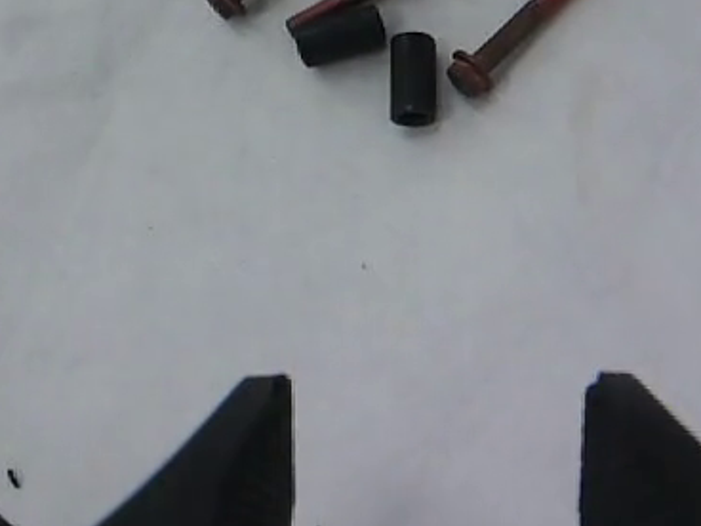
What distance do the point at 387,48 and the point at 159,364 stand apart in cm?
15.1

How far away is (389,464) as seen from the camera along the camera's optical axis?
0.336 m

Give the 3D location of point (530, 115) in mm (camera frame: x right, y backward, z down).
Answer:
(68, -349, -56)

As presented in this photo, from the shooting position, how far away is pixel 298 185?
370mm

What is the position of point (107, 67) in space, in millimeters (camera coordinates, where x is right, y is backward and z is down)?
(-104, -408, -84)

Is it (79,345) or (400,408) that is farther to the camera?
(79,345)

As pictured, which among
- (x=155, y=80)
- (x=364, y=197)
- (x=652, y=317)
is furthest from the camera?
(x=155, y=80)

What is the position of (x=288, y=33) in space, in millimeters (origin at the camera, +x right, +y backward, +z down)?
(-26, -388, -96)

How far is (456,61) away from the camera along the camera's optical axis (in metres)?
0.350

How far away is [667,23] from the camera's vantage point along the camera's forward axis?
0.341 metres

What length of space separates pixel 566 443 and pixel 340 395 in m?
0.082

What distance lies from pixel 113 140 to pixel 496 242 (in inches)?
6.64

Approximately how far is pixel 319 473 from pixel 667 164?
165 mm

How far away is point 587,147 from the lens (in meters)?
0.339

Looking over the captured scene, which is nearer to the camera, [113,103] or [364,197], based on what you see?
[364,197]

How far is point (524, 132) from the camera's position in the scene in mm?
348

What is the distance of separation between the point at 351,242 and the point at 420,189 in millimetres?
33

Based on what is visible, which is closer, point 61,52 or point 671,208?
point 671,208

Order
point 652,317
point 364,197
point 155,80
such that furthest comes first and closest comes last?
point 155,80 > point 364,197 > point 652,317

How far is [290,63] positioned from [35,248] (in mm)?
128

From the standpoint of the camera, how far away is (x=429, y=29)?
369 mm

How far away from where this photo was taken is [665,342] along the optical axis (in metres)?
0.316

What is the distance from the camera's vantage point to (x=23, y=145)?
41.1 cm
